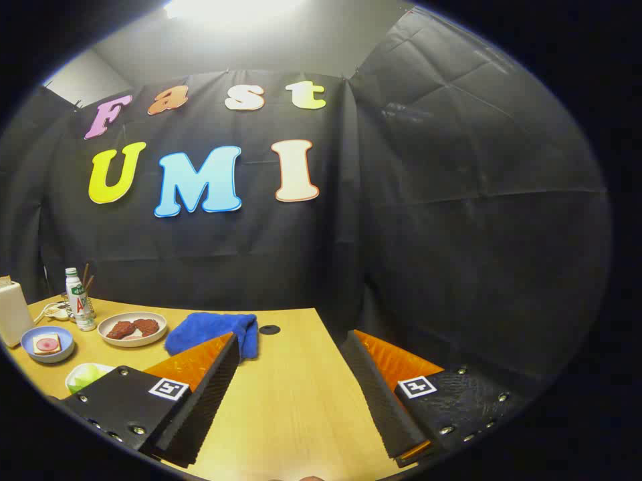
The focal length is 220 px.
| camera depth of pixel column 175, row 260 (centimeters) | 59.1 |
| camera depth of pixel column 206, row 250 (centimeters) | 61.7 |
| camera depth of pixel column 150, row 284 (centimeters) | 56.4 |
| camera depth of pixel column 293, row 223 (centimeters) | 67.5 |
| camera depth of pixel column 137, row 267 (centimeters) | 55.2 |
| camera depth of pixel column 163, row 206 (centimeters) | 58.0 |
